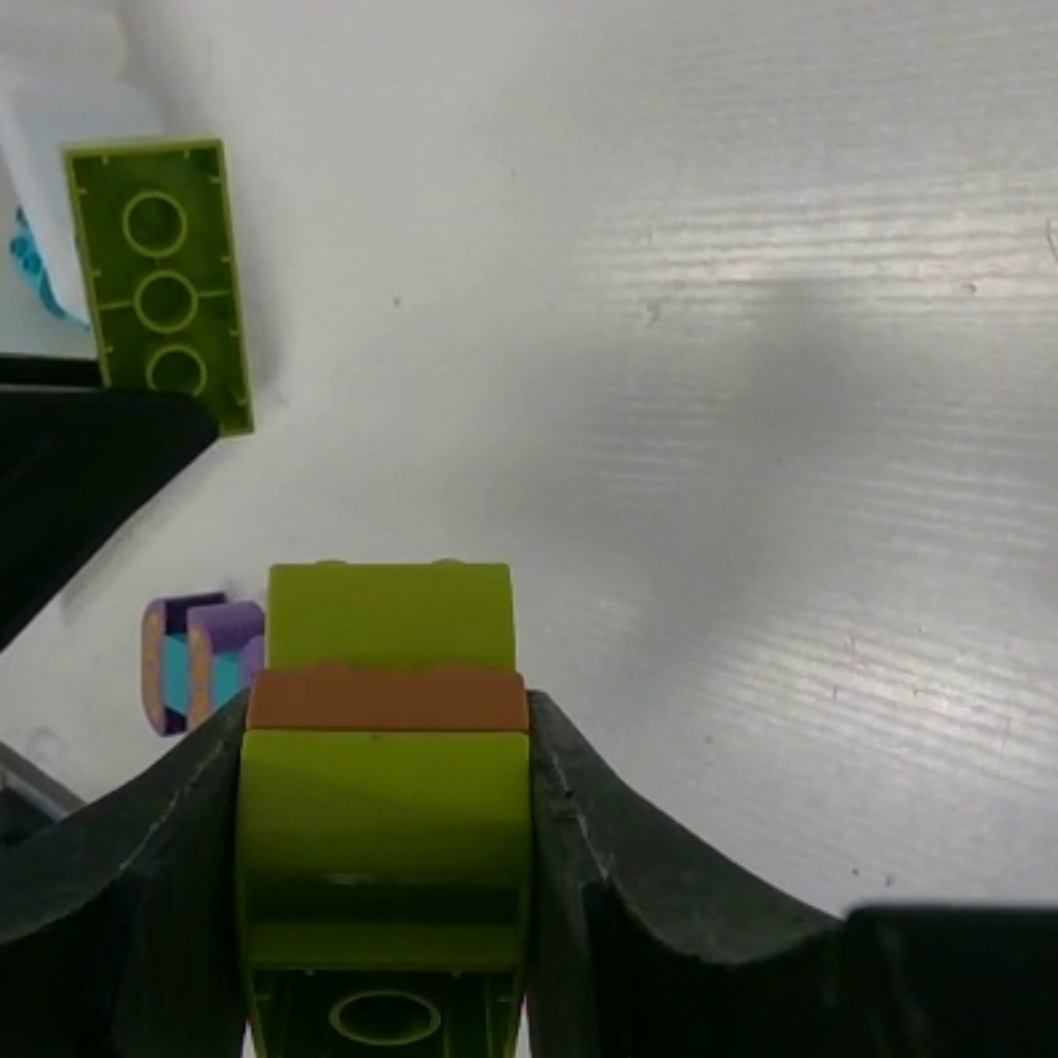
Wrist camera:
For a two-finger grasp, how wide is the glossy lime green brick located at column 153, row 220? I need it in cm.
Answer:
3.1cm wide.
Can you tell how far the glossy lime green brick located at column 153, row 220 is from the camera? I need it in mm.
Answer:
I'd estimate 216mm.
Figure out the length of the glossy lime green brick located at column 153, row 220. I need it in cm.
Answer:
It measures roughly 5.0cm.
